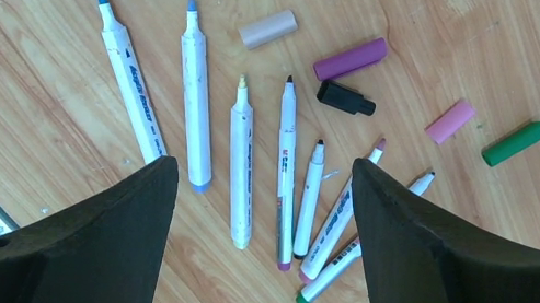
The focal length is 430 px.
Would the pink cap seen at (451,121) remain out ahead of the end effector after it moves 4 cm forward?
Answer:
Yes.
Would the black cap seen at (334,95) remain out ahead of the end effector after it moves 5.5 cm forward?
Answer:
Yes.
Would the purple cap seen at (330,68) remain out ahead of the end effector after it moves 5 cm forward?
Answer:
Yes.
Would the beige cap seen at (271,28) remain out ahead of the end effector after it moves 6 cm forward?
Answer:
Yes.
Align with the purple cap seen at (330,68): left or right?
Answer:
right
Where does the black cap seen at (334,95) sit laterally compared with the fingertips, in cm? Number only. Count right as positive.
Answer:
3.6
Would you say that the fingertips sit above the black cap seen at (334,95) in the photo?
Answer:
No.
